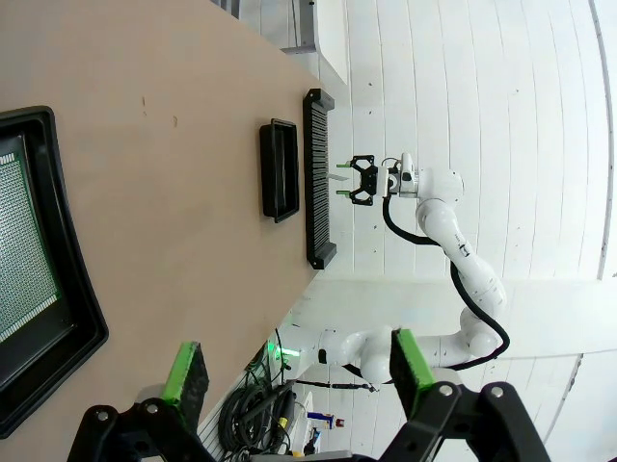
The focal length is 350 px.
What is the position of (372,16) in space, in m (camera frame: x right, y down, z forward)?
(0.399, -1.336, 1.819)

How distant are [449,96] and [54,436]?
2.17 meters

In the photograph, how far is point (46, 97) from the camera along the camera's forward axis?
0.653ft

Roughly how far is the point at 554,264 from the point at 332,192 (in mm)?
1526

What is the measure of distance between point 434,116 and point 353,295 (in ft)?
3.93

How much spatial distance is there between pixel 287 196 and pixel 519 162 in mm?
1720

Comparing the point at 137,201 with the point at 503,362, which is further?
the point at 503,362

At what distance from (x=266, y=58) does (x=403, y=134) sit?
4.981ft

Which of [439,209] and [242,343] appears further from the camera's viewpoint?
[439,209]

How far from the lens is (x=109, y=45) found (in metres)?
0.25

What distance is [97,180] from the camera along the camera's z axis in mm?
265

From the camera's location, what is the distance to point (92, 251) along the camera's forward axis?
262mm

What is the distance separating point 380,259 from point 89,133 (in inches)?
78.05

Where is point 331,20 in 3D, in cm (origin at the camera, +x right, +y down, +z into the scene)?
(9.4, -84.6, 119.5)

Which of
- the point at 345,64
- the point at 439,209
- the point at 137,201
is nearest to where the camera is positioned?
the point at 137,201

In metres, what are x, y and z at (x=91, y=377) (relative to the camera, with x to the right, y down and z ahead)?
(-0.193, 0.127, 0.251)

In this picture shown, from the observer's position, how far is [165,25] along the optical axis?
321mm

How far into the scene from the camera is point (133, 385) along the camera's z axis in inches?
12.02

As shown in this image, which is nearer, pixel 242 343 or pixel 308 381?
pixel 242 343

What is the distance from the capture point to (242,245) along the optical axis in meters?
0.55

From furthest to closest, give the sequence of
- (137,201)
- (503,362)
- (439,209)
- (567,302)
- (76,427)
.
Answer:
(503,362)
(567,302)
(439,209)
(137,201)
(76,427)

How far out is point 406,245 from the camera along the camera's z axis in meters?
2.05

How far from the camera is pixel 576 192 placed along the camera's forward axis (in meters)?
1.70
